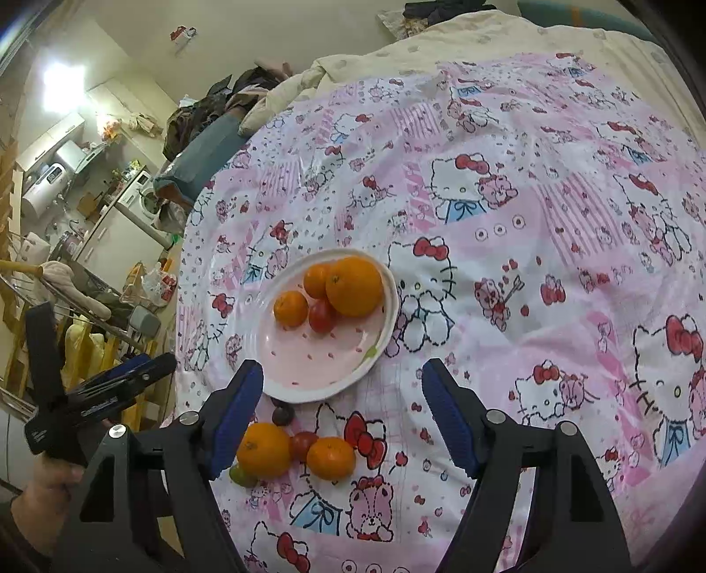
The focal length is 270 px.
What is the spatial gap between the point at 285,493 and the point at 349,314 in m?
0.21

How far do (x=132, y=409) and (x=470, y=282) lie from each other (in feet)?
5.47

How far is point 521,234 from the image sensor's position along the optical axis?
231 mm

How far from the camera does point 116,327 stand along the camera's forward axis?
5.559ft

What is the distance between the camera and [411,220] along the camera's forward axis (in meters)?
0.33

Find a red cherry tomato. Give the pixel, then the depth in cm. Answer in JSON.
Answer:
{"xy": [321, 315], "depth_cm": 30.2}

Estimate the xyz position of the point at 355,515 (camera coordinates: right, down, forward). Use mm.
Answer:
(11, 191, 177)

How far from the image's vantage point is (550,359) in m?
0.18

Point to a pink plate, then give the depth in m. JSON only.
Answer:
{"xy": [309, 370], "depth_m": 0.296}

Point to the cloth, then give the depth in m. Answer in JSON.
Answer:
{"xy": [529, 264], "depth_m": 0.217}

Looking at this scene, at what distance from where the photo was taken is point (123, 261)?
189.8 cm

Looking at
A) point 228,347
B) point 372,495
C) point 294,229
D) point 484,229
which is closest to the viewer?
point 372,495

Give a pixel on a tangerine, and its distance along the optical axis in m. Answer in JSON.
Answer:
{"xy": [331, 458], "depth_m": 0.201}

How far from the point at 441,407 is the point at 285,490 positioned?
228 millimetres

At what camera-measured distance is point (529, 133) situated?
0.26 meters

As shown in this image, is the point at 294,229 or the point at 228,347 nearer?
the point at 228,347

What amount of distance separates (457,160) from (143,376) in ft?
1.48

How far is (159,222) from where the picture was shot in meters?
0.78

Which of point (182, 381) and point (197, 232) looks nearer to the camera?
point (182, 381)

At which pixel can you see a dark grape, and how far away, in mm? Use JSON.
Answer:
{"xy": [282, 414], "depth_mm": 272}

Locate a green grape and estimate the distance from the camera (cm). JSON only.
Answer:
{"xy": [242, 476], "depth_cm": 23.4}

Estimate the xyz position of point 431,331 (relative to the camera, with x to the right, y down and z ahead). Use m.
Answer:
(0.083, 0.035, 0.244)

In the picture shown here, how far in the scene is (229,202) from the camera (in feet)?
1.82
